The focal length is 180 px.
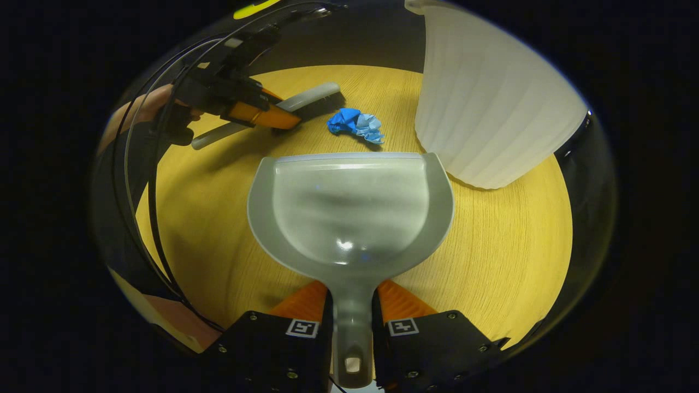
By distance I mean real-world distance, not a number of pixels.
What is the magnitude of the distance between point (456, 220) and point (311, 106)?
1.041 ft

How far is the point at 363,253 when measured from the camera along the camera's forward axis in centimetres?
16.0

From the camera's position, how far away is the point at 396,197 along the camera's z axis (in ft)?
0.573

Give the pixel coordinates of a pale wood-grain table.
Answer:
(508, 256)

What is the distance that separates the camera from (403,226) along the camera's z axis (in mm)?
165

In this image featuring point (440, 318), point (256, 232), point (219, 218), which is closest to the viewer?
point (440, 318)

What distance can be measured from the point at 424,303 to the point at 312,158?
0.184 metres

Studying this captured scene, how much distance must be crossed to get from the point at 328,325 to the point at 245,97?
24.9cm

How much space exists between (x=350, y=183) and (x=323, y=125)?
0.484ft

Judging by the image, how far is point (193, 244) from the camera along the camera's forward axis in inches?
7.89

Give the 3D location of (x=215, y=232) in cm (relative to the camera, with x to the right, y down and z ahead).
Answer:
(-18.6, 3.0, 20.6)

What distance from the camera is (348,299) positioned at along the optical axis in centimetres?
10.9

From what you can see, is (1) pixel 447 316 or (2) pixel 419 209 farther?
(2) pixel 419 209

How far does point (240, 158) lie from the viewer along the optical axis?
0.804ft

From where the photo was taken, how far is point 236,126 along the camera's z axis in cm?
20.1

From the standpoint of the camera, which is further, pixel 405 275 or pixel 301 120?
pixel 301 120

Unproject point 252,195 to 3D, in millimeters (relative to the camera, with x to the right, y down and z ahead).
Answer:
(-87, -20, 151)

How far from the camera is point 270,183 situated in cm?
17.8
